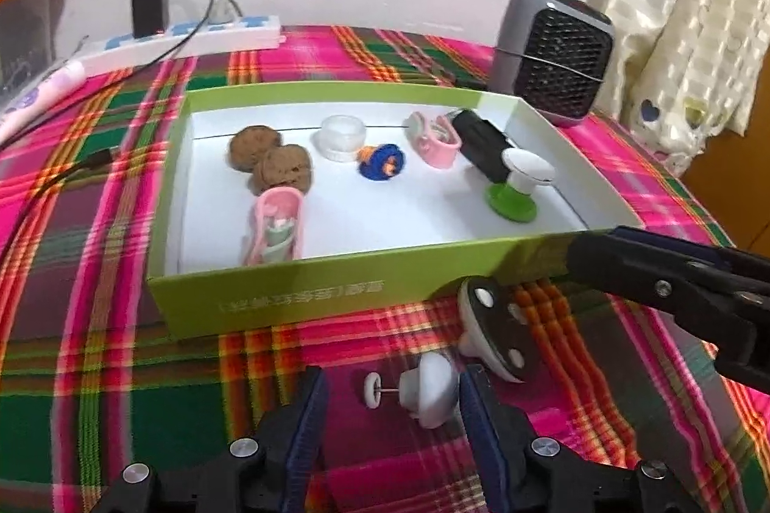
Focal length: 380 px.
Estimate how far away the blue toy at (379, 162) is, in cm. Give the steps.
Physical size ≈ 2.7 cm
Edges: (357, 165), (405, 160)
Size in pixels = sqrt((405 - 357)^2 + (165 - 160)^2) = 48 px
Depth = focal length * physical size / size in pixels = 380 * 2.7 / 48 = 21.4 cm
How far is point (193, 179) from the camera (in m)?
0.179
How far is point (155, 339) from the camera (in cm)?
12.3
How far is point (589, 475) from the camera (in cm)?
6.7
